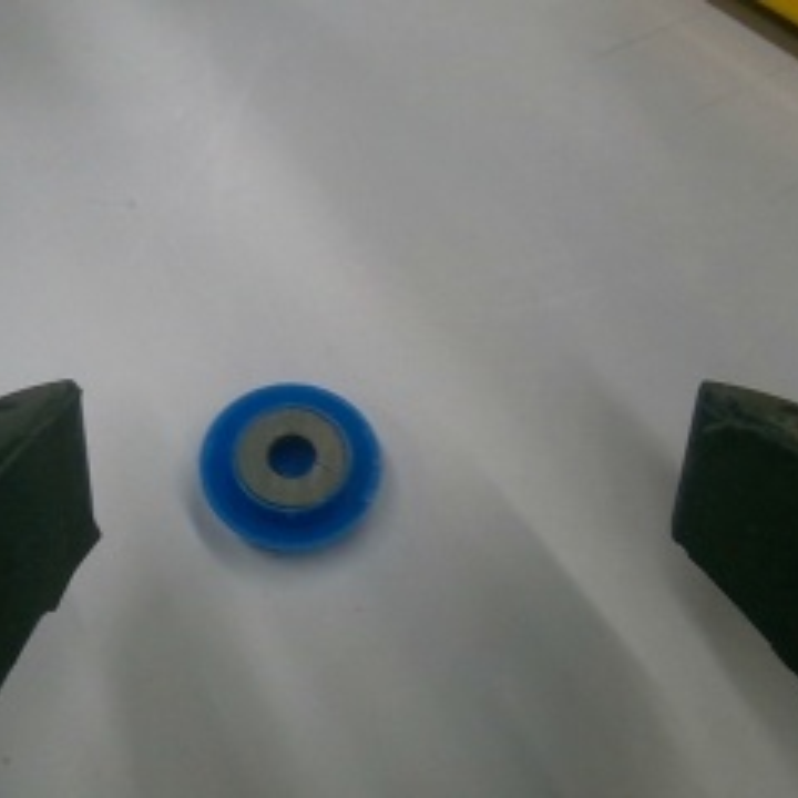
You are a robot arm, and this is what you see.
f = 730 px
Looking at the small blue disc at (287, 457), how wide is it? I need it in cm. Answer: Close to 3 cm.
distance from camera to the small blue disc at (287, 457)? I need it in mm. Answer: I'd estimate 120 mm.
